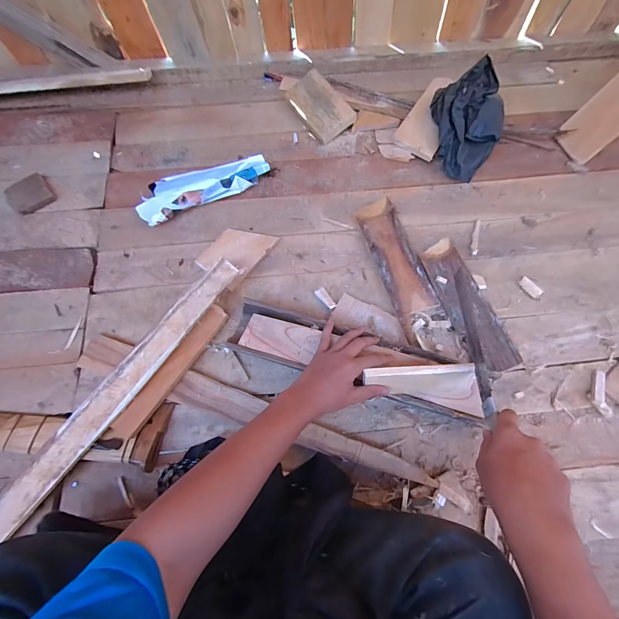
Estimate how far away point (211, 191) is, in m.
0.62
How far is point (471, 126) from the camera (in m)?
0.64
